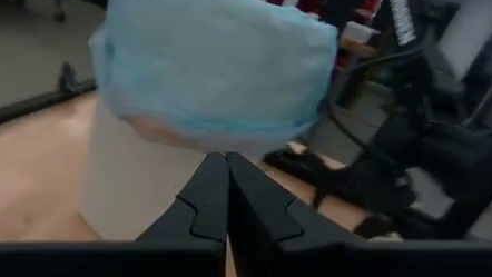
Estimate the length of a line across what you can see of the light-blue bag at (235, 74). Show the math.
Actual span ≈ 19.9 cm
Edge pixels: (100, 28), (318, 102)
Apparent span = √((318 - 100)² + (102 - 28)²) = 230 px
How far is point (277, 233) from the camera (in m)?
0.06
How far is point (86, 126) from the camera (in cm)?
60.0
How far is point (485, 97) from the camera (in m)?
4.71
